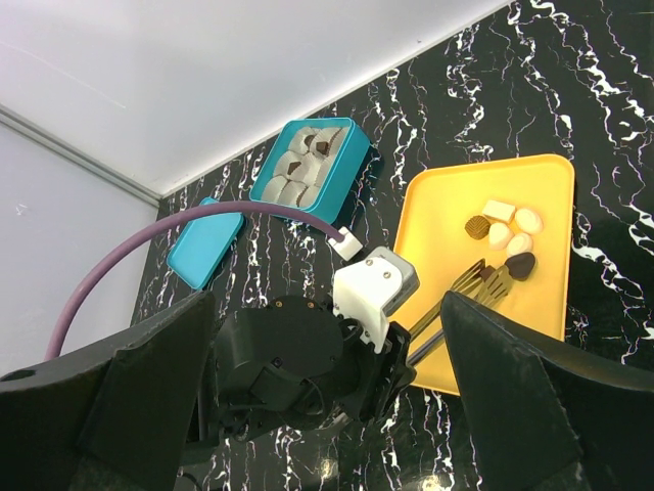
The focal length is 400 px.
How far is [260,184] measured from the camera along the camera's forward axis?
78.3 centimetres

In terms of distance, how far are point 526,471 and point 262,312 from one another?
0.178 meters

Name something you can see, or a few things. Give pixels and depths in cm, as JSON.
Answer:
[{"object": "yellow tray", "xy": [439, 226], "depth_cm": 55.6}]

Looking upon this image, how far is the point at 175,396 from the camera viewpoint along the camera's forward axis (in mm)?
113

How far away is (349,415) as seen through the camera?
1.163 ft

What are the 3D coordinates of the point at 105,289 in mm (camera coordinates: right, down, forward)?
(-552, 98, 973)

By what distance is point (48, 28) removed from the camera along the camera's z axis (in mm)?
721

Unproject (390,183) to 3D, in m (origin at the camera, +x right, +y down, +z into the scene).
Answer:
(0.096, -0.107, 0.647)

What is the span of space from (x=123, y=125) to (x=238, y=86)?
0.308 metres

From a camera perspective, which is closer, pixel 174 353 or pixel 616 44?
pixel 174 353

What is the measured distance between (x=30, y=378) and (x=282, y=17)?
773mm

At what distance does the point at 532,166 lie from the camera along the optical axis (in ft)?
1.677

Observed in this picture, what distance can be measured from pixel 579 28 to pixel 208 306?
2.181 feet

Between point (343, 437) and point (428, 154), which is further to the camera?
point (428, 154)

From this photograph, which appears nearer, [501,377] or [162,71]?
[501,377]

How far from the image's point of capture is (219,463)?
0.614m

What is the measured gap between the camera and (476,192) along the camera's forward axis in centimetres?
54.3

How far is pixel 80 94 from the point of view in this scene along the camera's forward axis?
0.847 meters
